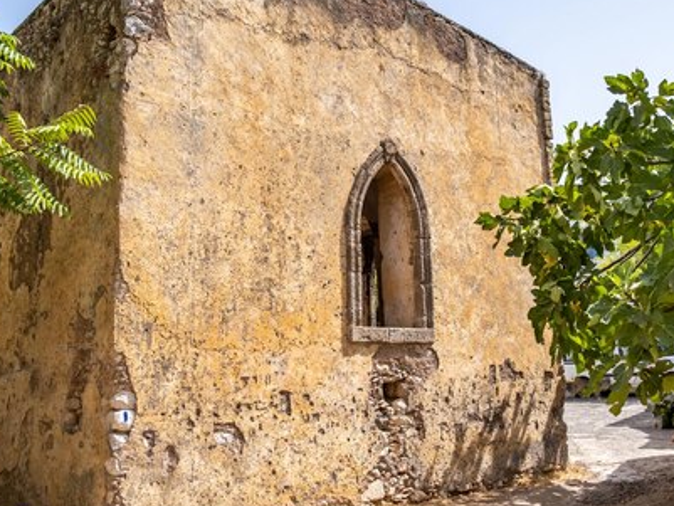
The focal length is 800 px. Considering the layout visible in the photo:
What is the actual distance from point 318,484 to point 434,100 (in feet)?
14.3

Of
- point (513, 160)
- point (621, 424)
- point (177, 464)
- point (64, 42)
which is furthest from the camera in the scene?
point (621, 424)

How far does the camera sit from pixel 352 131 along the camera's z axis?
26.4 feet

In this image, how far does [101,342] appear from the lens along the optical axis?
21.2 ft

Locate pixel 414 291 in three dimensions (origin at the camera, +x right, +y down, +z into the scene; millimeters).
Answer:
(824, 409, 8423)

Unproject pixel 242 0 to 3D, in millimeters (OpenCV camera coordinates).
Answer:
(-877, -2360, 7460)

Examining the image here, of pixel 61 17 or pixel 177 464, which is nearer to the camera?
pixel 177 464

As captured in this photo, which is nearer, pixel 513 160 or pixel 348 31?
pixel 348 31

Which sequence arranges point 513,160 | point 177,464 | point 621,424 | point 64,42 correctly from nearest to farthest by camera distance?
point 177,464 → point 64,42 → point 513,160 → point 621,424

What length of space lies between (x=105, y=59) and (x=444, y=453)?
16.4 ft

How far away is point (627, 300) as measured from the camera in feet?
12.0

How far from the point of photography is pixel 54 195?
24.3ft

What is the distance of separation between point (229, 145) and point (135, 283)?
1.53 meters

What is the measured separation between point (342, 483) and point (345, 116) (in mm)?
3552

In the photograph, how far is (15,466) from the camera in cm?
750

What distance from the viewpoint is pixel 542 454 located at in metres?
9.22

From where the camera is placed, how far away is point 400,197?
862 cm

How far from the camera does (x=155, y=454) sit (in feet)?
20.9

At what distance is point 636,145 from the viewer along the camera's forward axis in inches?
159

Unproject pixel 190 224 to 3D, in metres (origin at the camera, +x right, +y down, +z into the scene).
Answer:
(-1.23, -0.24, 6.82)

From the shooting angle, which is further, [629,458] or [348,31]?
[629,458]

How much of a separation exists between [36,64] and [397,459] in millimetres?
5402

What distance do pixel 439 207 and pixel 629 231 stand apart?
4.71 m
